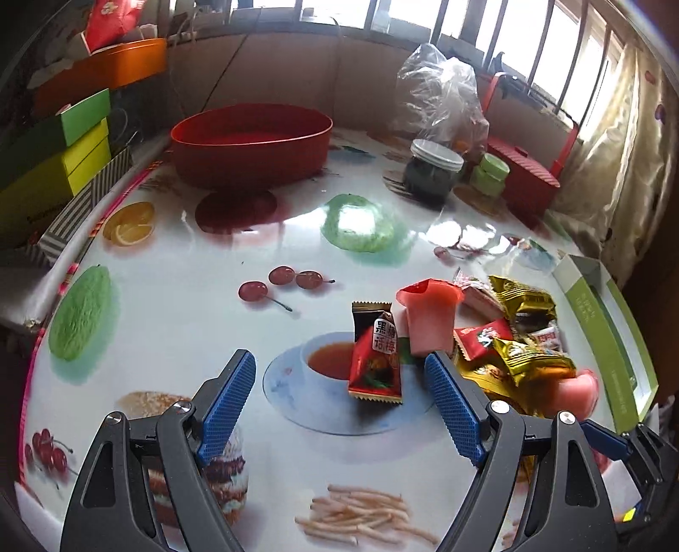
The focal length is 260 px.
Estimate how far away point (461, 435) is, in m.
0.07
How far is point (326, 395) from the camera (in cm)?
14.0
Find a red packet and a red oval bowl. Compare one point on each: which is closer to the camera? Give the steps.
Red packet: at (376, 367), depth ≈ 14.2 cm
Red oval bowl: at (241, 148), depth ≈ 21.3 cm
Comparison: 14.2 < 21.3
Closer: red packet
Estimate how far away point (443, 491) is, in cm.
10.8
